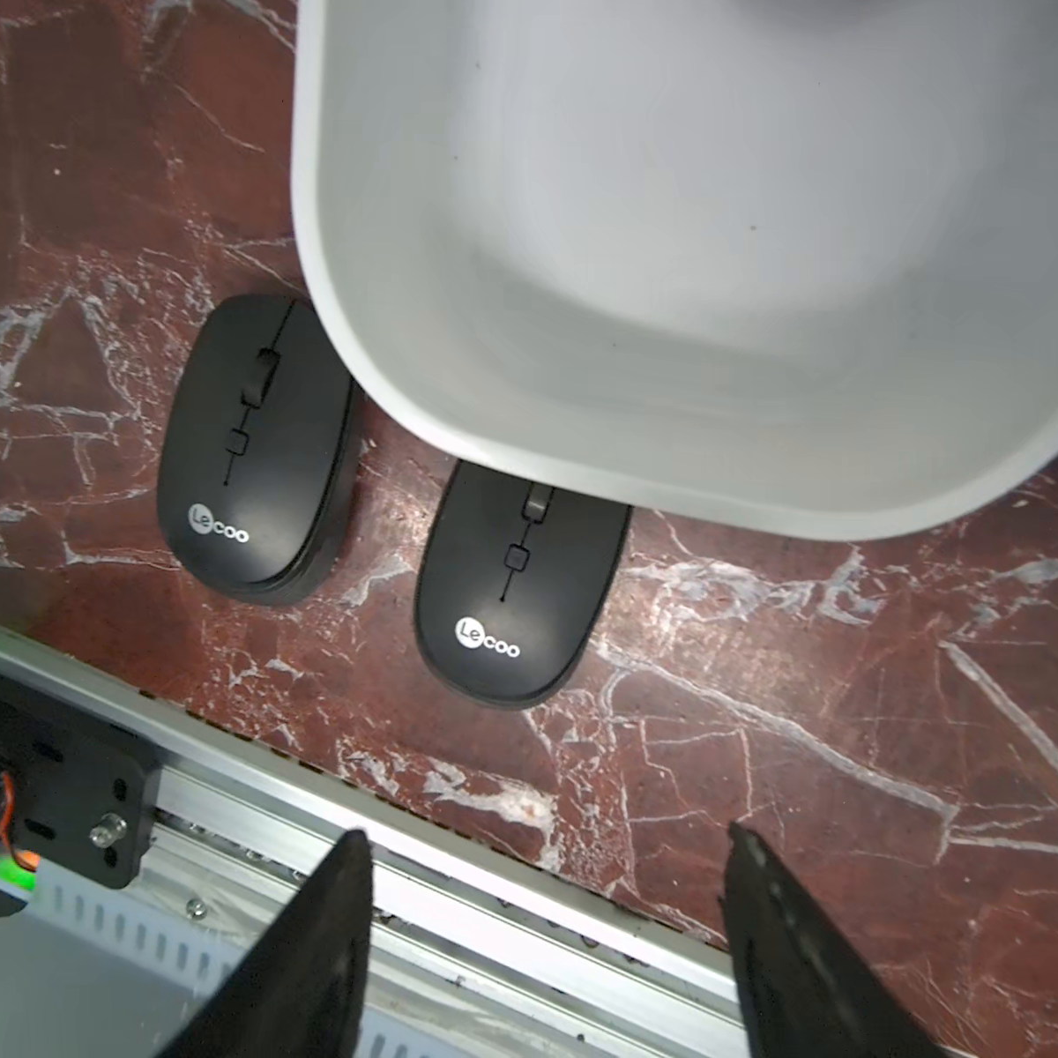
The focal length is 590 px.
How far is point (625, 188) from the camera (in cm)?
17.1
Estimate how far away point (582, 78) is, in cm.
16.6
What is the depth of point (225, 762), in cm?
24.6
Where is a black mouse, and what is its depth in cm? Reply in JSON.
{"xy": [263, 443], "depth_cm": 18.1}
